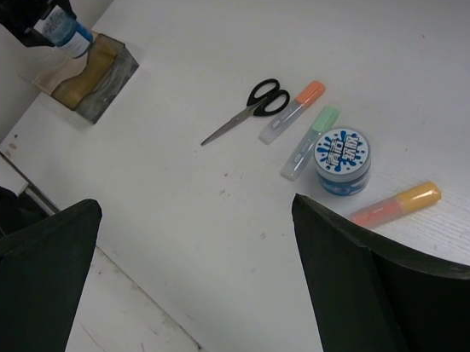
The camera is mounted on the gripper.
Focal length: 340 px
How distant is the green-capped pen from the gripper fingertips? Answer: 337 mm
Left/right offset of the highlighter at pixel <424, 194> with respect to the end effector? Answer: Right 253 mm
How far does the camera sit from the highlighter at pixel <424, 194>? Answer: 380 mm
